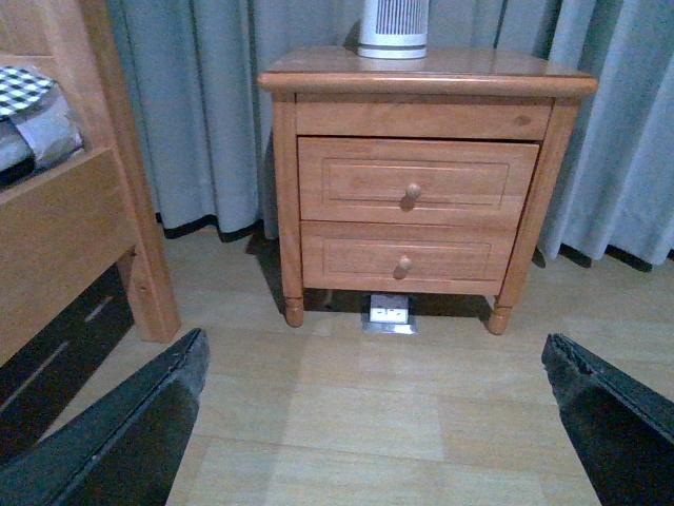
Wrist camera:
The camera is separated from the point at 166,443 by 82 mm.
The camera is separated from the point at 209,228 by 1239 mm.
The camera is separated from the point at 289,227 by 721 mm.
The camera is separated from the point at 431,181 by 670 mm.
